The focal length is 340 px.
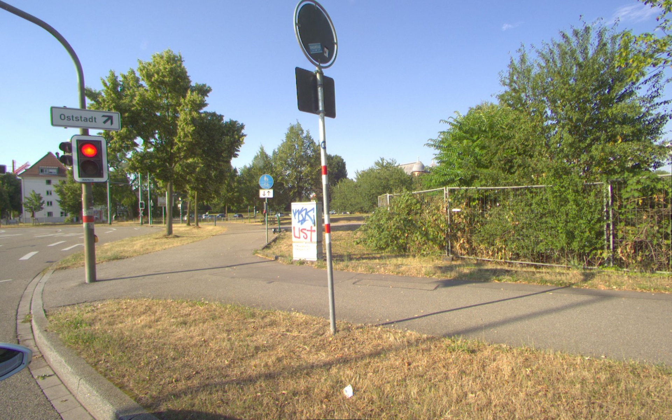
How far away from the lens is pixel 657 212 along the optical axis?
738cm

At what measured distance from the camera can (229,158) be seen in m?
17.8

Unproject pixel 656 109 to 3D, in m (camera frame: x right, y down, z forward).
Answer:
(6.42, -2.06, 6.90)

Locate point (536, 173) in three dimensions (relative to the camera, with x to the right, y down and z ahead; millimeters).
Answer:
(5305, -1094, 9123)

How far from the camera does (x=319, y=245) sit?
8.81 meters

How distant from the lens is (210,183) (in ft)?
90.6

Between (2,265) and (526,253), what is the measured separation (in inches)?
589

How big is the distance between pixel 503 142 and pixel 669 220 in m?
4.07

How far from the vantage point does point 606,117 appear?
7.07 m

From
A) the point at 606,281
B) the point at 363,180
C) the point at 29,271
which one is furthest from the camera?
the point at 363,180

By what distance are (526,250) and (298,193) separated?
25233mm

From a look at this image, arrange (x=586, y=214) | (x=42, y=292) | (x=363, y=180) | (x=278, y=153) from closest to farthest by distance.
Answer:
(x=42, y=292) → (x=586, y=214) → (x=278, y=153) → (x=363, y=180)

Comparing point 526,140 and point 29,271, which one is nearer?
point 526,140

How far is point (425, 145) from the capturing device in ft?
39.8

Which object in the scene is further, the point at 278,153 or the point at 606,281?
the point at 278,153

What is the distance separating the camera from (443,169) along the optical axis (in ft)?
33.8

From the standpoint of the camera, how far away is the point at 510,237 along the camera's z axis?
339 inches

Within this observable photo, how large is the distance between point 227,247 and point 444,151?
8852mm

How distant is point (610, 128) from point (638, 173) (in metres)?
1.55

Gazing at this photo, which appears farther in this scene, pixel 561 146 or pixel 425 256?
pixel 425 256

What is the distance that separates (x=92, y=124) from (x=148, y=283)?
365 cm

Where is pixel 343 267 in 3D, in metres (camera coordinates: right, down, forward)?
(0.17, 1.14, 7.97)

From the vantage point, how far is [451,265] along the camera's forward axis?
24.0 ft
